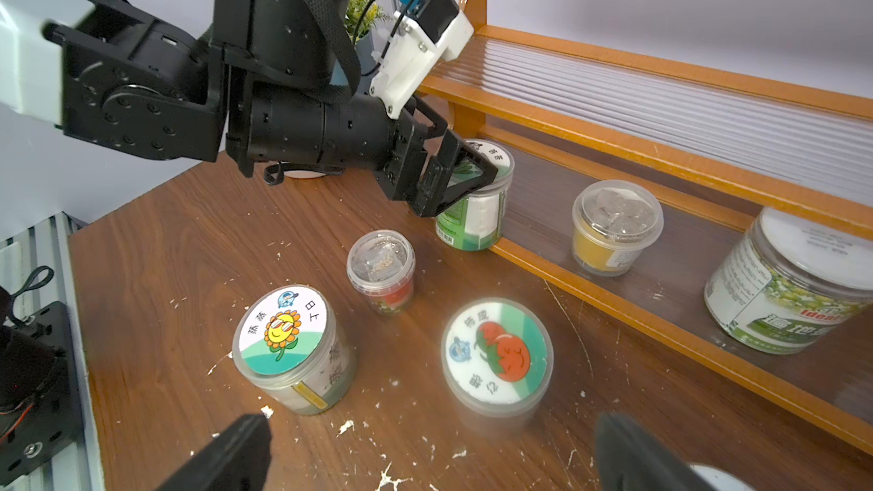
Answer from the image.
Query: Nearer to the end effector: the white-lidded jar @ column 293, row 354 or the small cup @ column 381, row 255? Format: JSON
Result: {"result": "white-lidded jar"}
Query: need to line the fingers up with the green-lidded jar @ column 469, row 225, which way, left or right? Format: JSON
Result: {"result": "right"}
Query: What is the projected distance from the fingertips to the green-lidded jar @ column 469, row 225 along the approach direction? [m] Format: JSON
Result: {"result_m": 0.290}
